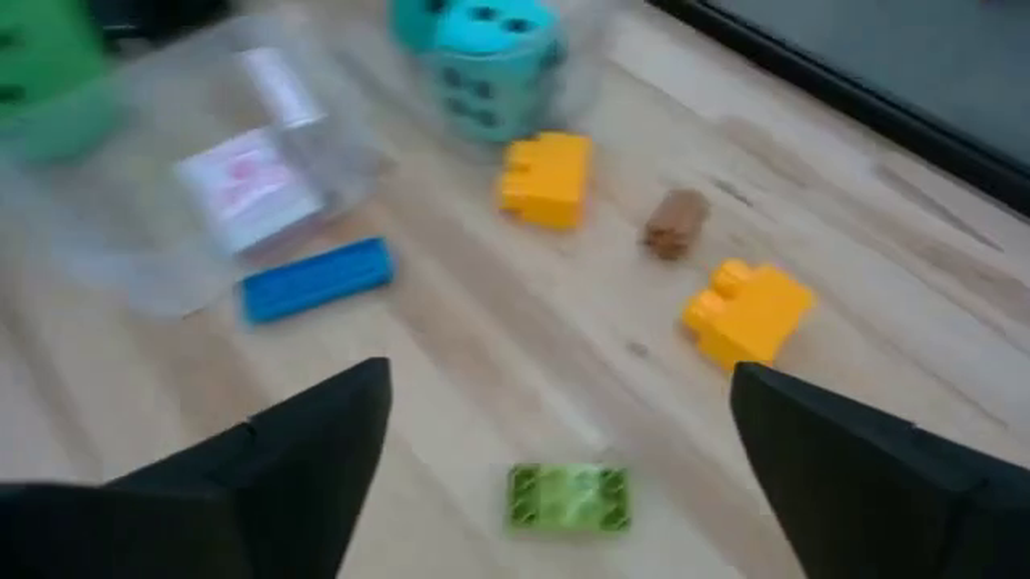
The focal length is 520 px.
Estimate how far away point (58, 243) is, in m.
0.373
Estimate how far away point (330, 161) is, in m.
0.365
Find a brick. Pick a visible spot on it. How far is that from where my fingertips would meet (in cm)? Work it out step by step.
Where the fingertips would meet: pixel (564, 379), depth ~ 10.9 cm
Brick: pixel (567, 494), depth ~ 27.1 cm
Forward = object depth - fingertip depth = 27.1 - 10.9 = 16.2 cm
Right of the fingertips ~ 1.7 cm
Down from the fingertips ~ 8.7 cm
Total distance = sqrt(forward**2 + right**2 + down**2) = sqrt(16.2**2 + 1.7**2 + 8.7**2) = 18.5 cm
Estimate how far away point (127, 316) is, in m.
0.344
